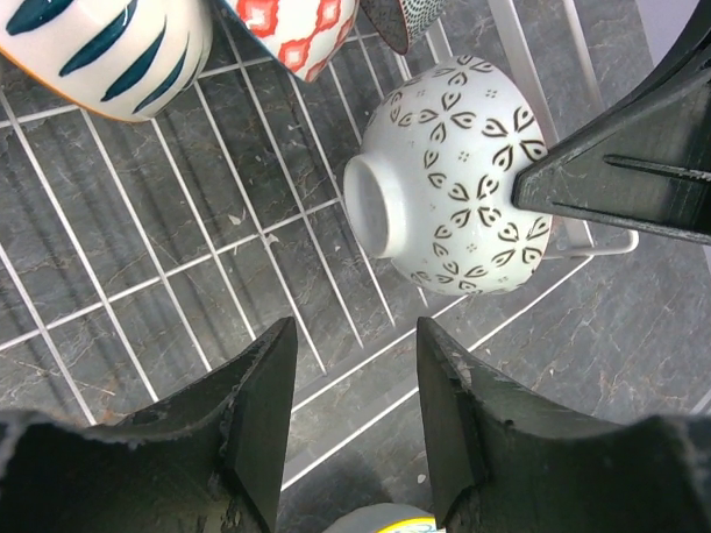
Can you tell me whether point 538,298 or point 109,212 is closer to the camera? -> point 109,212
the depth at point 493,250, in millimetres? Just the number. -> 185
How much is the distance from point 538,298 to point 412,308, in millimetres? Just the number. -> 125
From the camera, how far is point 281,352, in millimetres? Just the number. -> 116
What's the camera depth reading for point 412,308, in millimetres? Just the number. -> 334
